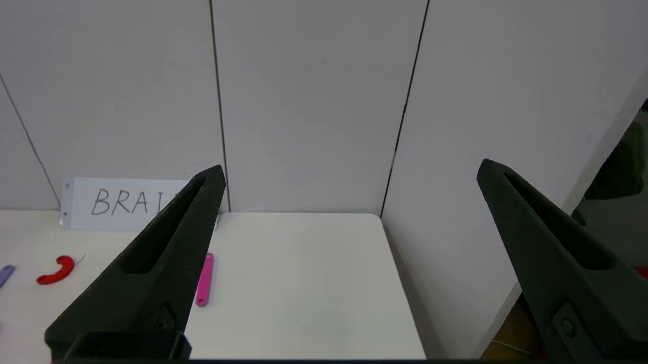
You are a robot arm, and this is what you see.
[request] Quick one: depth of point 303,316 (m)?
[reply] Somewhere near 0.624 m.
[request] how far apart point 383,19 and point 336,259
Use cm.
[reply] Around 50.8 cm.
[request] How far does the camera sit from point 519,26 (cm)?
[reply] That's 44.4 cm.
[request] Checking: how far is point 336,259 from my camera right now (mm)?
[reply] 752 mm from the camera.
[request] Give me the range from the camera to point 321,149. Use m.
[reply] I'd estimate 0.769 m.
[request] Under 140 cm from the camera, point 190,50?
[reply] Yes.
